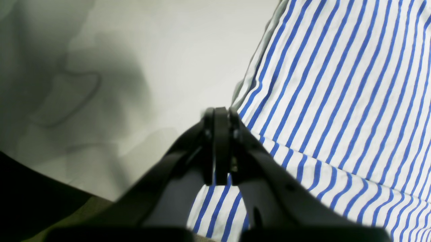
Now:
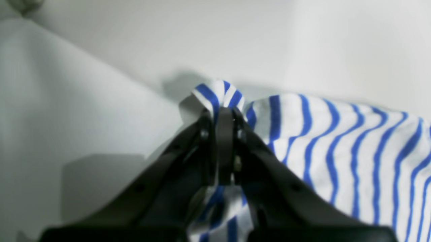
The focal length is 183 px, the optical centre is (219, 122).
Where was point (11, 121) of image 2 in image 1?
out of view
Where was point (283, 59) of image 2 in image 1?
out of view
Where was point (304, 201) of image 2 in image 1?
on the gripper
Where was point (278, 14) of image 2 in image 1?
out of view
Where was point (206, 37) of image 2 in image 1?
out of view
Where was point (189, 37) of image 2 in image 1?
out of view
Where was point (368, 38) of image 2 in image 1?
out of view
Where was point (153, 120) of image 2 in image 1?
out of view
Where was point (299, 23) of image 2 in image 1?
out of view
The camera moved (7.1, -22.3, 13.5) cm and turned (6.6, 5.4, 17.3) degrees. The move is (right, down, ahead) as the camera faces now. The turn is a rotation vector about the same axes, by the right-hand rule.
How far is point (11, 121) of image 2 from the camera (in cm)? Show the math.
In image 1: out of view, so can't triangulate
Depth ≈ 10.9 cm
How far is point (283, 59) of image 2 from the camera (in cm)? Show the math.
In image 1: out of view, so can't triangulate
Depth ≈ 14.2 cm
